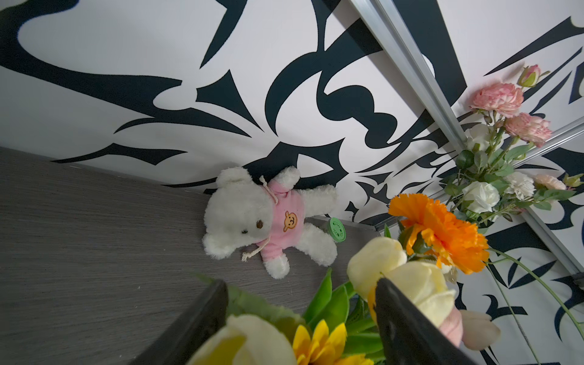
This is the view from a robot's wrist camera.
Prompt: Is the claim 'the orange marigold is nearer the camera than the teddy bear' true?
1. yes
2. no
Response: 1.

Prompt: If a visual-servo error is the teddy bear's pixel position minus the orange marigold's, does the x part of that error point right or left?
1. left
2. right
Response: 1.

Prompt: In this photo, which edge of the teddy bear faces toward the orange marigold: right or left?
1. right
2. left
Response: 1.

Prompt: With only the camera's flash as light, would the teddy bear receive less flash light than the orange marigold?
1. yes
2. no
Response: 1.

